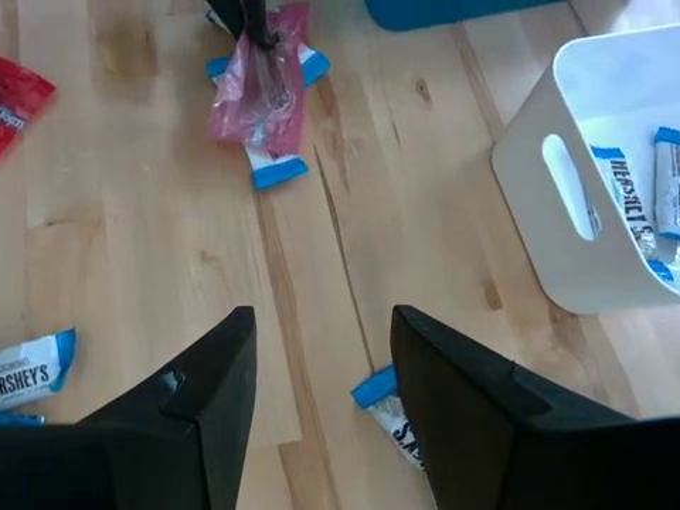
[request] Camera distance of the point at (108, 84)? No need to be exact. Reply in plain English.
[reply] The camera is separated from the point at (108, 84) by 28 cm.
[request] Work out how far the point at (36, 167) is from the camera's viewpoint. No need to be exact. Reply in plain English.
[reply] Seen from the camera, the point at (36, 167) lies at a depth of 26 cm.
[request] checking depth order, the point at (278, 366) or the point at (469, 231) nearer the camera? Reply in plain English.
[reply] Looking at the point at (278, 366) and the point at (469, 231), what sits nearer the lens is the point at (278, 366).
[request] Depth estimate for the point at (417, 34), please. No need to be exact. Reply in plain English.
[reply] From the viewpoint of this photo, the point at (417, 34) is 33 cm away.
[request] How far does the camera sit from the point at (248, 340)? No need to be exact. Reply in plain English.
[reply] In this image, the depth of the point at (248, 340) is roughly 8 cm.
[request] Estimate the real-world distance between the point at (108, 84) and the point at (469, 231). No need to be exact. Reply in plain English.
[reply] The straight-line distance between the point at (108, 84) and the point at (469, 231) is 25 cm.
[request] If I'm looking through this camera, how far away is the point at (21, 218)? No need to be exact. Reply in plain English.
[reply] Along the camera's viewing axis, the point at (21, 218) is 25 cm out.
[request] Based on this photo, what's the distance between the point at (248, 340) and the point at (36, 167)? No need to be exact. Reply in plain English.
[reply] The direct distance between the point at (248, 340) and the point at (36, 167) works out to 25 cm.
